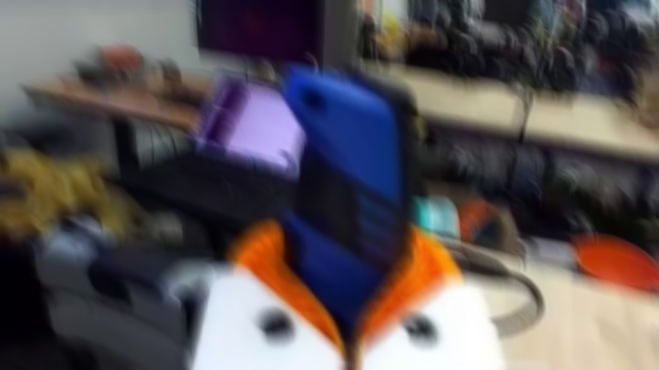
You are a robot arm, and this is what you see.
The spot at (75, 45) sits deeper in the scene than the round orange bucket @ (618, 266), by 1.08 m.
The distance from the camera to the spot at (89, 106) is 1.74 m.
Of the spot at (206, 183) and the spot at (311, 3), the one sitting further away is the spot at (311, 3).
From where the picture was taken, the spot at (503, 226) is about 1.03 m away.
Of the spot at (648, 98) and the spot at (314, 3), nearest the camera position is the spot at (314, 3).
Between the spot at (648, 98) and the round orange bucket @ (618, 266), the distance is 1.65 m.
